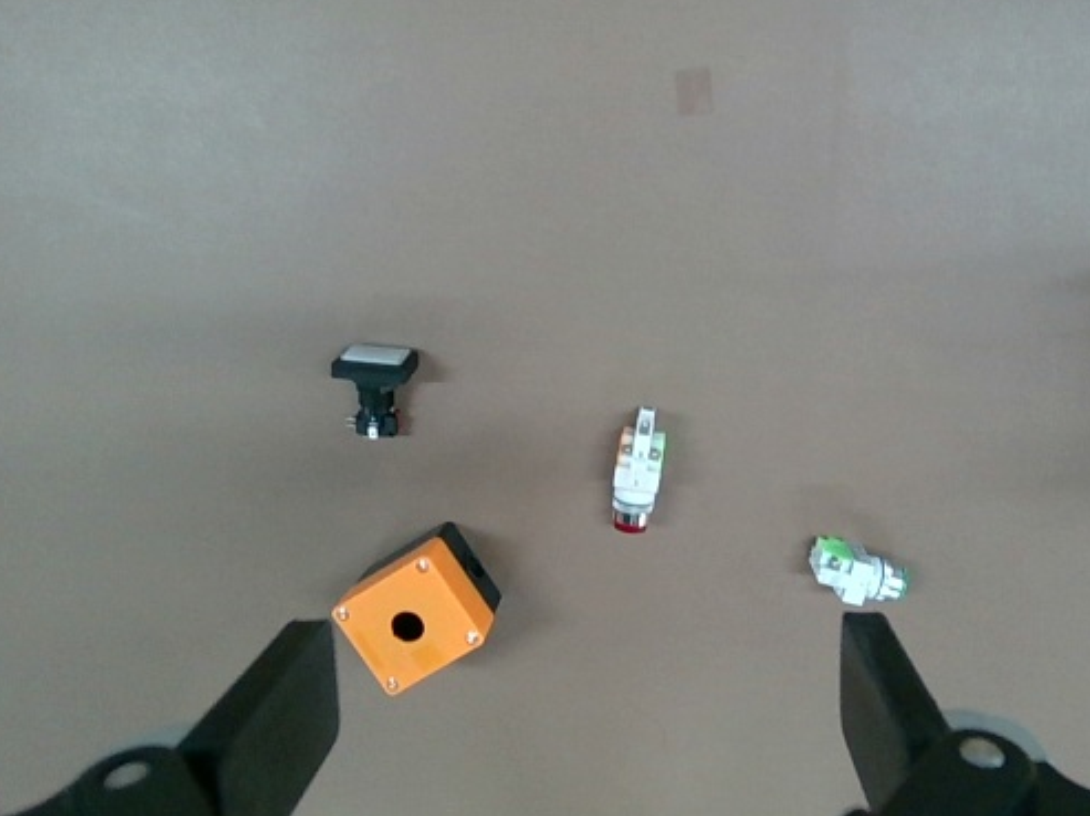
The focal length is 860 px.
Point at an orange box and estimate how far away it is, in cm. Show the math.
Location: (416, 611)
Endpoints: (387, 561), (453, 661)
Size in the image = √((453 − 387)² + (661 − 561)²) = 120 px
True size ≈ 7.8 cm
Distance from the camera = focal length × true size ÷ size in the image = 860 × 7.8 ÷ 120 = 55.9 cm
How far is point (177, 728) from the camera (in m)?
0.64
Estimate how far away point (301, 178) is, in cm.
58.1
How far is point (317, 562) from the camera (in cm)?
62.0
